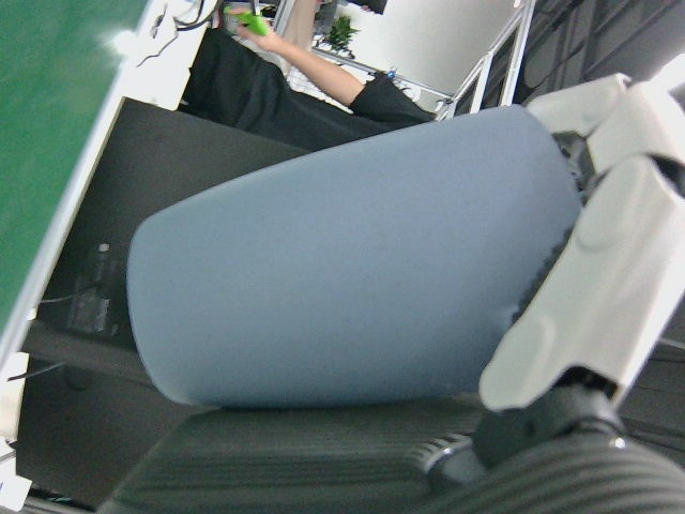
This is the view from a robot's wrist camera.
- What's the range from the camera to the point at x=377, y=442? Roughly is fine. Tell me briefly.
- Maybe 4 inches.
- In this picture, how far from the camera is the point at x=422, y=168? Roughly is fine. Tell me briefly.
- Close to 5 inches.
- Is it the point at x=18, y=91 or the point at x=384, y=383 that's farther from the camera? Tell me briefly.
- The point at x=18, y=91, by depth.
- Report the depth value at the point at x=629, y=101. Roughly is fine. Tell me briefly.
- The point at x=629, y=101 sits about 4 inches away.
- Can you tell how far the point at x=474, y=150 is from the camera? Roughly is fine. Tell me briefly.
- Estimated at 5 inches.
